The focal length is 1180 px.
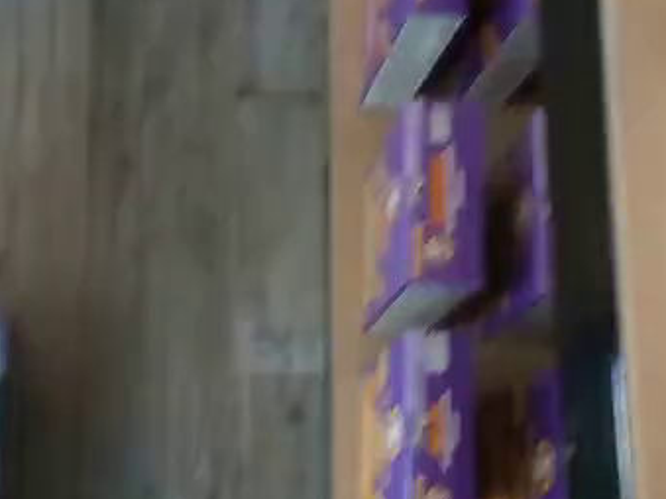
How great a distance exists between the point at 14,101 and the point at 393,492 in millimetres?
533

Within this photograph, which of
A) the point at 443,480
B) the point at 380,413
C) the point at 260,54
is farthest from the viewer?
the point at 260,54

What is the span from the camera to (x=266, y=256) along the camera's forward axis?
1.101 m

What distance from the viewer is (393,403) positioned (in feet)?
2.790

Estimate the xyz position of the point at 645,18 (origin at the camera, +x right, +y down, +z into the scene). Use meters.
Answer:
(0.103, -0.076, 0.396)

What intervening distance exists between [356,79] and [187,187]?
0.615 ft

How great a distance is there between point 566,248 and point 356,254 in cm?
61.7

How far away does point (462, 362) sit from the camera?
0.822 metres

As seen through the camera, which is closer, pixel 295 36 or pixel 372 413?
pixel 372 413

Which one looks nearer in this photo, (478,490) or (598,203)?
(598,203)

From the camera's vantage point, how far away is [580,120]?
416 mm

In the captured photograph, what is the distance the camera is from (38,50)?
111.9cm

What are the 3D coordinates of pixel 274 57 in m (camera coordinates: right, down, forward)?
(-0.058, -0.187, 1.151)

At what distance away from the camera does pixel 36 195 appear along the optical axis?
1.083 m

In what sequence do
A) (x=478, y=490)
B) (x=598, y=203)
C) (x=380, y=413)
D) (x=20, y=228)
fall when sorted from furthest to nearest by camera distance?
(x=20, y=228), (x=478, y=490), (x=380, y=413), (x=598, y=203)

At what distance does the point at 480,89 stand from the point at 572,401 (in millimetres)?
646

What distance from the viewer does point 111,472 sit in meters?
1.031

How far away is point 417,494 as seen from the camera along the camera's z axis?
79.6 cm

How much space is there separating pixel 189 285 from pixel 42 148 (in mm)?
191

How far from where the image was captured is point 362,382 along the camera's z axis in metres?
0.995

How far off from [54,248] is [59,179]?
0.218ft

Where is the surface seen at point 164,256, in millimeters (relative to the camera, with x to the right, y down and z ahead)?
(-156, 6, 1087)

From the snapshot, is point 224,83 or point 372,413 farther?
point 224,83
